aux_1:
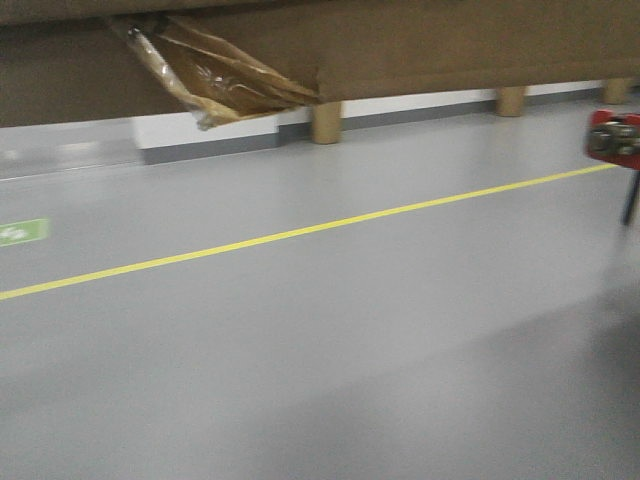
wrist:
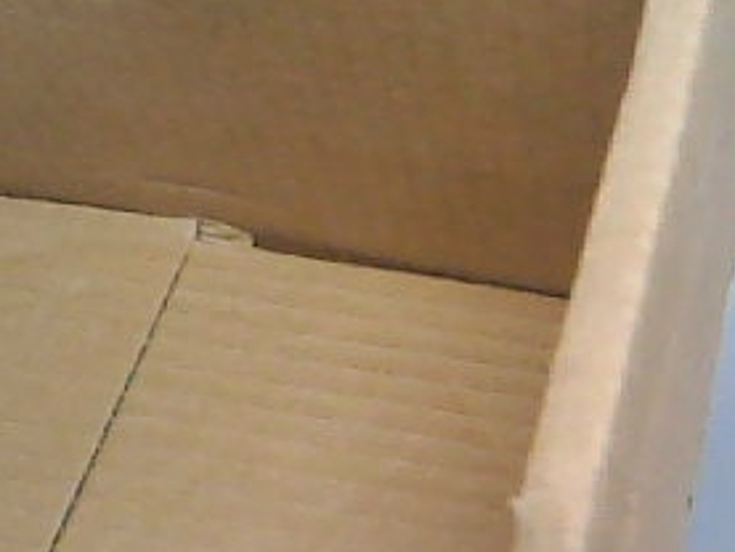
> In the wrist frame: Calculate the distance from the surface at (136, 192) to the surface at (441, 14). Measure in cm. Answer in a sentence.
The real-world distance between the surface at (136, 192) and the surface at (441, 14) is approximately 12.8cm.
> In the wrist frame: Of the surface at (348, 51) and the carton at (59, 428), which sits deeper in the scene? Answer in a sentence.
Comparing how far the surface at (348, 51) and the carton at (59, 428) are from the camera, the farther is the carton at (59, 428).
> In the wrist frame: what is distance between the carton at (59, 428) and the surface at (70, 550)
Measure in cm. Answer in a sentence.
Taking depth into account, the carton at (59, 428) and the surface at (70, 550) are 3.5cm apart.
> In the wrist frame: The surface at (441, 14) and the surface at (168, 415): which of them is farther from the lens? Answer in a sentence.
Between the surface at (441, 14) and the surface at (168, 415), the more distant from the lens is the surface at (168, 415).
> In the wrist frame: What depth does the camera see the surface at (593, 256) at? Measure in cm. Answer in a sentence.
Along the camera's viewing axis, the surface at (593, 256) is 10.8cm out.
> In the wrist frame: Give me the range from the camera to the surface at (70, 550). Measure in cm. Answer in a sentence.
Looking through the camera, the surface at (70, 550) is about 32.7cm away.
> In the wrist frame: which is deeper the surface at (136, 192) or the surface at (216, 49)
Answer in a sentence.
Measured from the camera, the farther of the surface at (136, 192) and the surface at (216, 49) is the surface at (136, 192).
